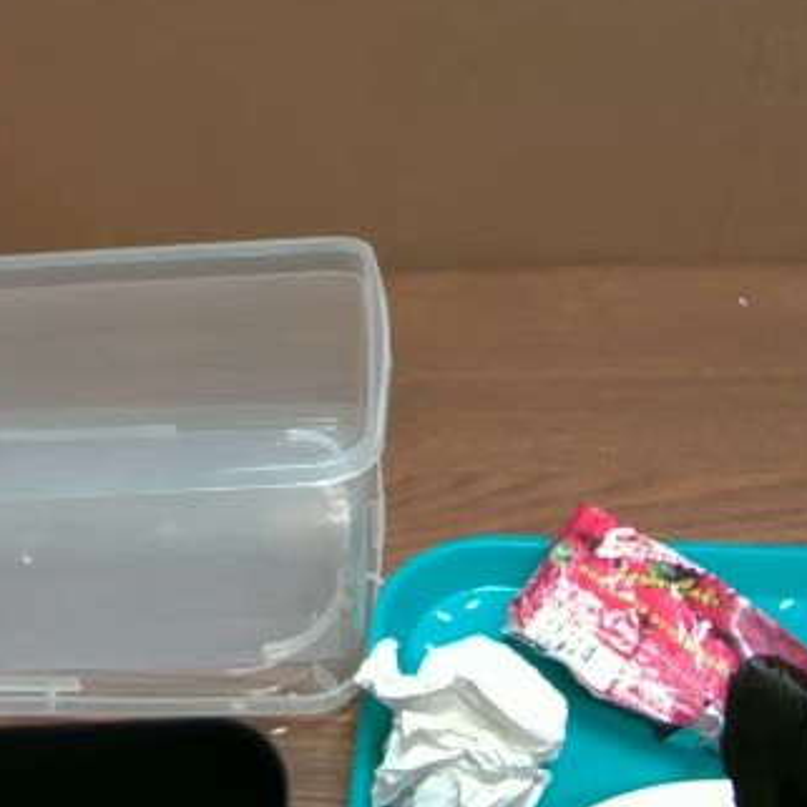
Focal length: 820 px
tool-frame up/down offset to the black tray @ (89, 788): 14 centimetres down
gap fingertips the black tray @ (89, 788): 19 centimetres
